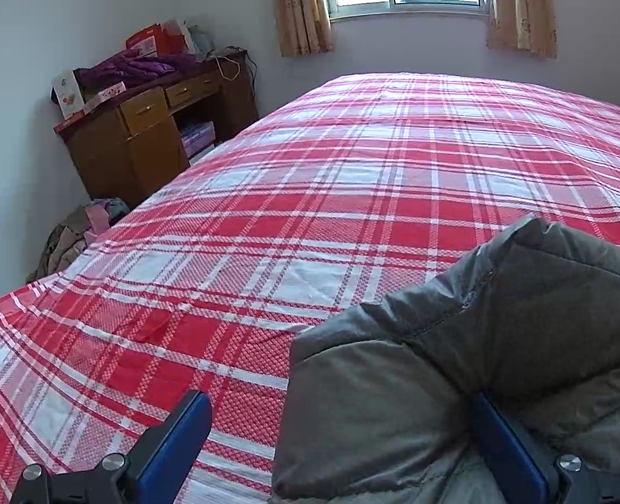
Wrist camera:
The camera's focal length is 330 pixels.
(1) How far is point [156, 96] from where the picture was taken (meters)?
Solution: approximately 1.365 meters
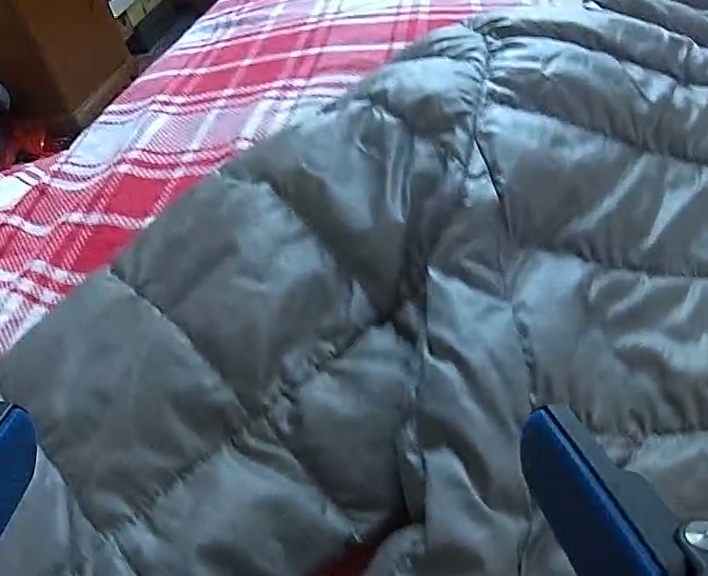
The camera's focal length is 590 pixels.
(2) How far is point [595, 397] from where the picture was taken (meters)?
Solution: approximately 0.174 meters
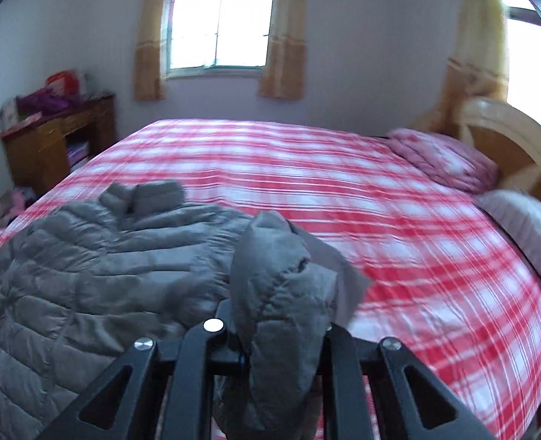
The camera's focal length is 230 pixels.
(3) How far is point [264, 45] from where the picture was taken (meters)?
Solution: approximately 1.750 meters
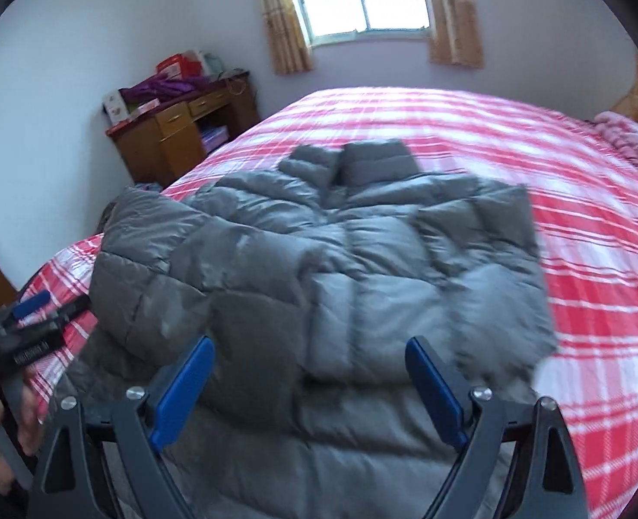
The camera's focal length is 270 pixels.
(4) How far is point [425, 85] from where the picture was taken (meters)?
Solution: approximately 1.570 meters
